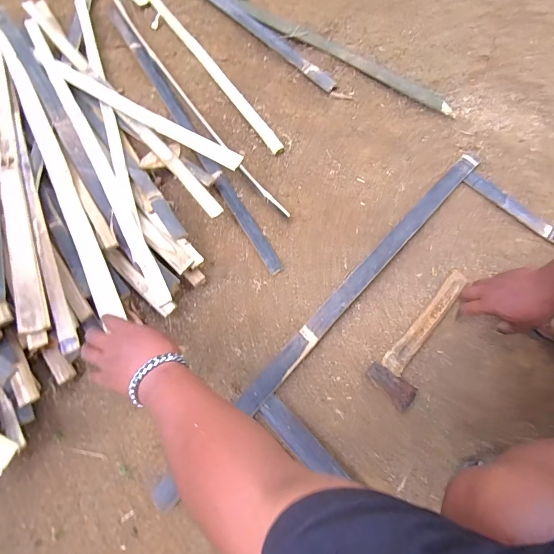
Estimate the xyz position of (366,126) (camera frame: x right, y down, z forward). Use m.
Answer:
(0.208, -0.348, 0.801)

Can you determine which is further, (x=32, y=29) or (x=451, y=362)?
(x=32, y=29)

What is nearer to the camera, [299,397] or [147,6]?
[299,397]

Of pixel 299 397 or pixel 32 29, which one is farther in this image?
pixel 32 29

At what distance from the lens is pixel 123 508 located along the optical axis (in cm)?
53.5

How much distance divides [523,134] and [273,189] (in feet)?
1.945

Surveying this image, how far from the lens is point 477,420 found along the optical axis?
590 millimetres

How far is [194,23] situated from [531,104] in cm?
90.6

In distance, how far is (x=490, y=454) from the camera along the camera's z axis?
0.566m

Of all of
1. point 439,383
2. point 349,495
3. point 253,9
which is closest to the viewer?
point 349,495

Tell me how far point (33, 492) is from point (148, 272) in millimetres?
383

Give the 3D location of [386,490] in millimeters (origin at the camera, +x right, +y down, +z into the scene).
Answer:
(174, 337, 548)

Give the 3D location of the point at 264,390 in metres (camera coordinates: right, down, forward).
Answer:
(-0.021, 0.186, 0.568)

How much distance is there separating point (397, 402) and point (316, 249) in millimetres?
315

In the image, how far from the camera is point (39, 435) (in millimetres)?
559

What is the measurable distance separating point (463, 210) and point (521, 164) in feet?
0.589

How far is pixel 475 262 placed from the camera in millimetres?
692

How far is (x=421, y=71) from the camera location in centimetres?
86.9

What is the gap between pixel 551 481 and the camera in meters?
0.248

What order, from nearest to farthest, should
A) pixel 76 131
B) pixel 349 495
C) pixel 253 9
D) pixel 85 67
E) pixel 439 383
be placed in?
pixel 349 495
pixel 439 383
pixel 76 131
pixel 85 67
pixel 253 9

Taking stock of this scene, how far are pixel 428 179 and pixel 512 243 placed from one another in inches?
8.42

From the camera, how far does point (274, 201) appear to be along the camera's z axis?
707 mm

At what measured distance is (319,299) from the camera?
65.5cm
